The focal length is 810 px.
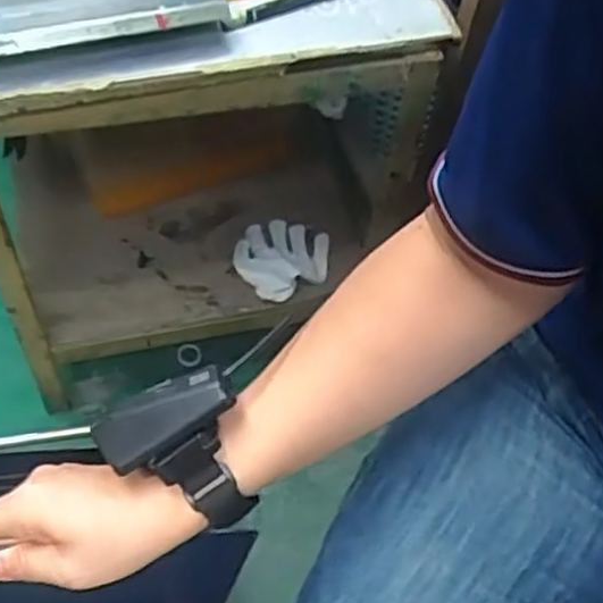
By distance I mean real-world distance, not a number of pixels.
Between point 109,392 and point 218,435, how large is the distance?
0.651m

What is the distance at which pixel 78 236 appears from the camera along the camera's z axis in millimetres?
964

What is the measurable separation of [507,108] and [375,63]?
374mm

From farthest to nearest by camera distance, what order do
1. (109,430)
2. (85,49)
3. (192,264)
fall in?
(192,264) → (85,49) → (109,430)

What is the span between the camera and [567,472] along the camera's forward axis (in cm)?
47.1

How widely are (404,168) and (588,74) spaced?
49.1cm

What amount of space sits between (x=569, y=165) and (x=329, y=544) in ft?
0.912

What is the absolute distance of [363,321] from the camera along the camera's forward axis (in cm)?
41.3

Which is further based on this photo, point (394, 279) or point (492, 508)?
point (492, 508)

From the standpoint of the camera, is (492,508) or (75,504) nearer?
(75,504)

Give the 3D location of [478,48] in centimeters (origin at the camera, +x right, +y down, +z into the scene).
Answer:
(14.7, -21.0, 69.2)

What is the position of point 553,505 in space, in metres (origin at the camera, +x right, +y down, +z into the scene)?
(0.146, 0.119, 0.466)

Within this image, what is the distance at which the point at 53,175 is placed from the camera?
3.039ft

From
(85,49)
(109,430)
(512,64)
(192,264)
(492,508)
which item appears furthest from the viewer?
(192,264)

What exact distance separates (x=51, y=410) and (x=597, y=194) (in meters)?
0.824

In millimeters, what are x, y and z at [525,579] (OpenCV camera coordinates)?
(126, 157, 451)

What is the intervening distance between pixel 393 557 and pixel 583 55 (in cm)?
29.0

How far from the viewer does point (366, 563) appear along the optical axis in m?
0.456

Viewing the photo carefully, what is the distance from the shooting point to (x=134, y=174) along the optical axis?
0.965 meters

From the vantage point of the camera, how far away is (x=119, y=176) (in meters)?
0.958

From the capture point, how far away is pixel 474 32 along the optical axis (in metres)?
0.688

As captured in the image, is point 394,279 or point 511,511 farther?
point 511,511

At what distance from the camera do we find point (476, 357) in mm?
436
